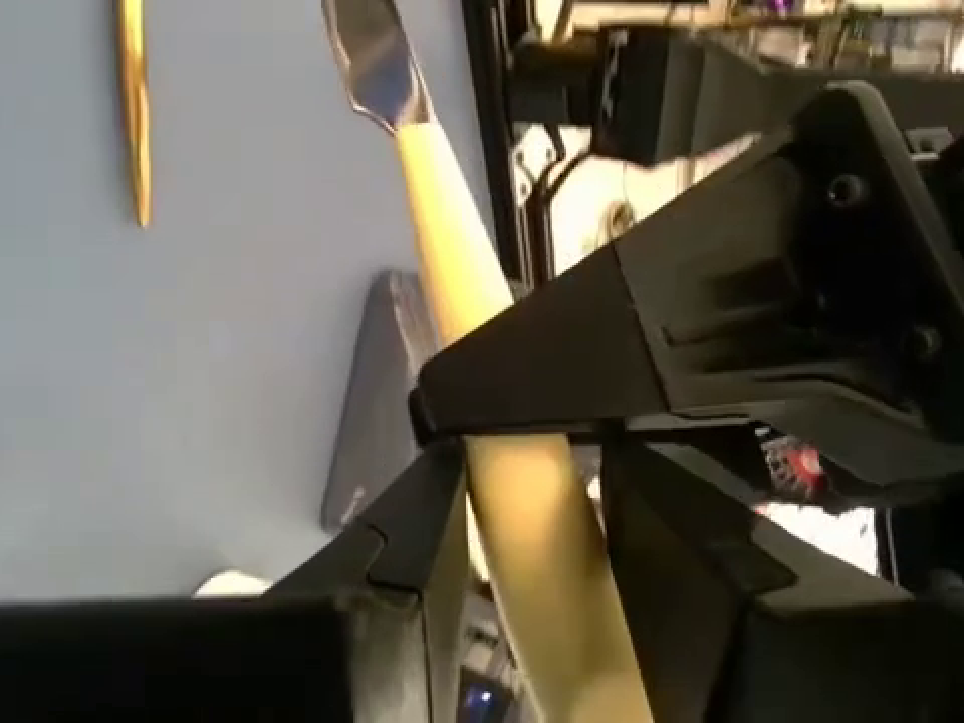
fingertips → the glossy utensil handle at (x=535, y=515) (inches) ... 0.5
